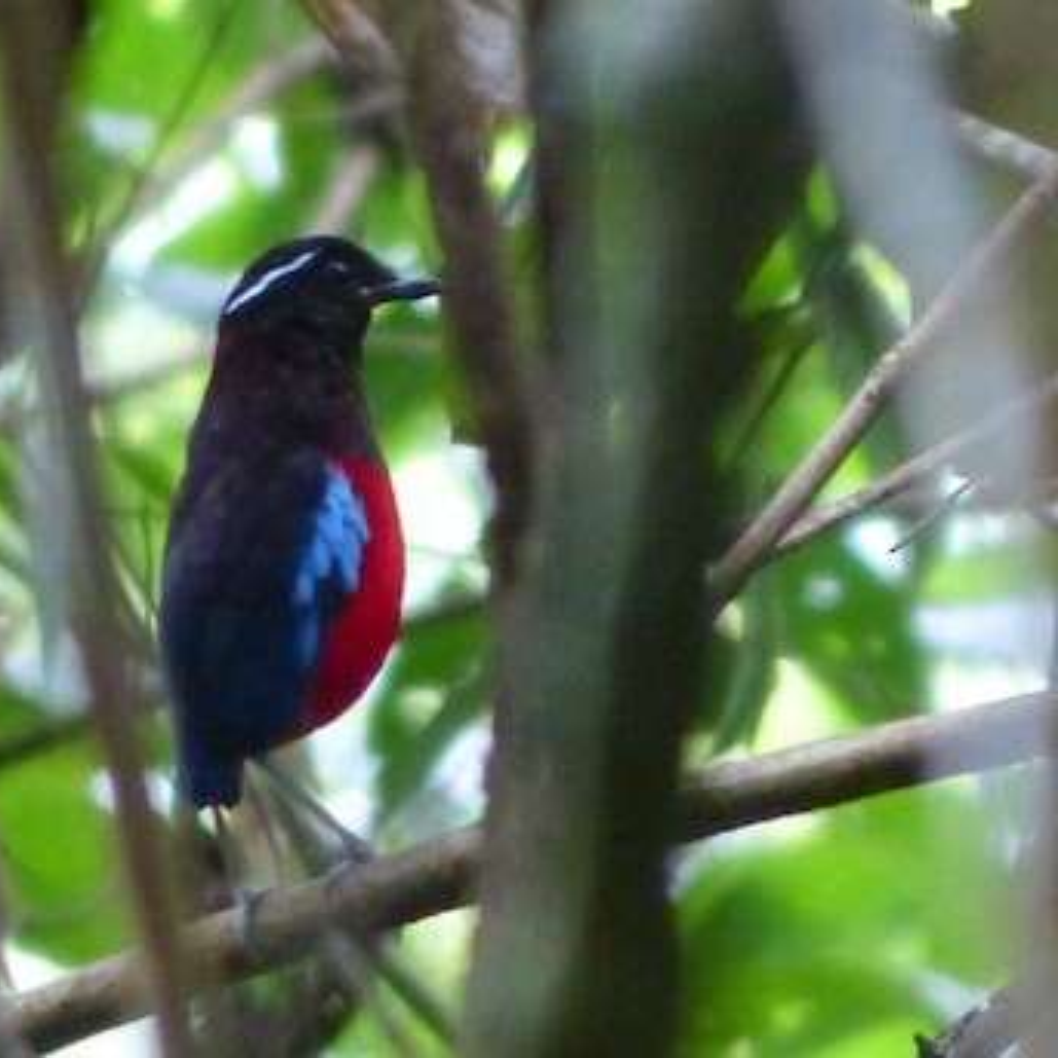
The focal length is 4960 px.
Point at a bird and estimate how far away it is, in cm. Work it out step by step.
Location: (282, 519)
Endpoints: (232, 803), (325, 235)
Size in the image = sqrt((325 - 232)^2 + (803 - 235)^2) = 576 px
Physical size ≈ 13.5 cm
Distance = focal length * physical size / size in the image = 4960 * 13.5 / 576 = 116.2 cm
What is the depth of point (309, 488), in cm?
117.2
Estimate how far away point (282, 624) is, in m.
1.16
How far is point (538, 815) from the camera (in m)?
0.53
